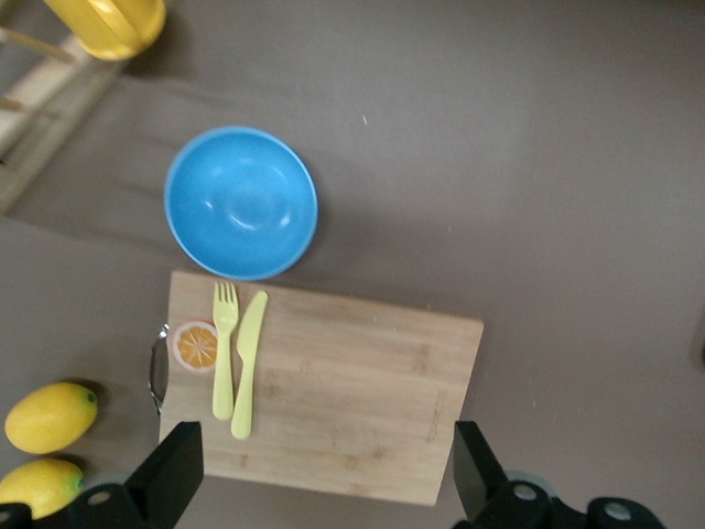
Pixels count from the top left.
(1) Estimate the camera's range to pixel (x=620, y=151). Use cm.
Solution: 42.9 cm
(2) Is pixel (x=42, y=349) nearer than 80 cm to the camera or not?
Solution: yes
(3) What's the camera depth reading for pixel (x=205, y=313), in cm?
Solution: 44.5 cm
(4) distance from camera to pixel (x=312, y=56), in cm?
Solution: 40.1 cm
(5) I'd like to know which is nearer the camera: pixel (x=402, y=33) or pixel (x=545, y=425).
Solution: pixel (x=402, y=33)
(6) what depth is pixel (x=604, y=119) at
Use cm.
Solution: 42.1 cm
